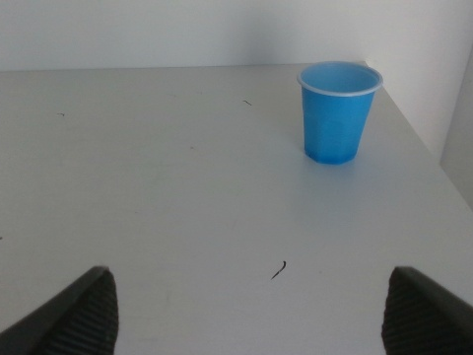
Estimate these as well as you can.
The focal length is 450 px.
- what depth is the smooth blue plastic cup at
Give it in mm. Digits only.
= 379
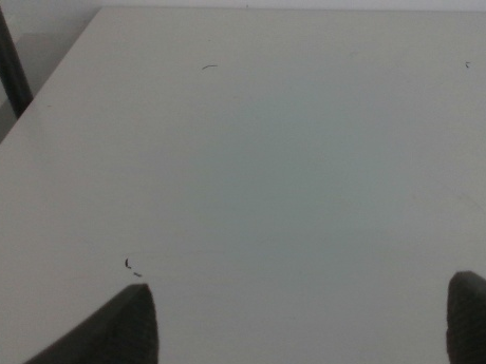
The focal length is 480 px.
- what depth is the dark pole at (0, 58) at
Give it in mm. Digits only.
= 387
